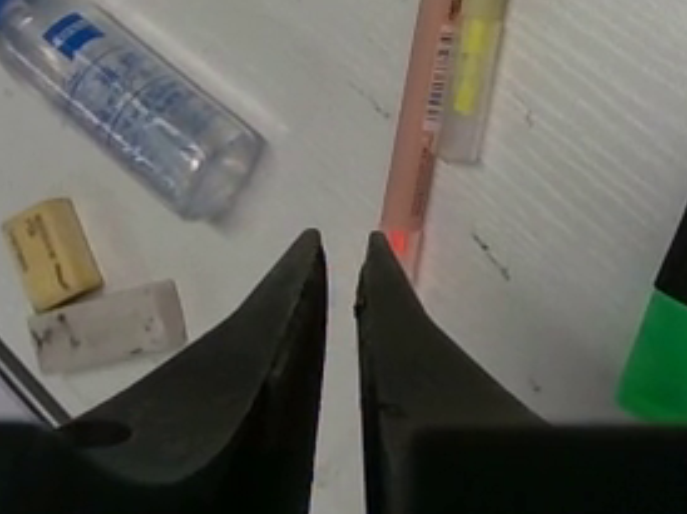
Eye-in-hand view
- Let me know the depth of pixel (83,259).
- 328 millimeters
- Now find how far pixel (620,342) is from pixel (532,254).
- 32 millimeters
- How far from pixel (83,259) is pixel (344,89)?
- 108 millimeters
- Work out how far pixel (344,89) is from the camera's viewpoint.
- 283 millimeters
- Between pixel (78,269) and pixel (18,46), what's the distance?
- 74 millimeters
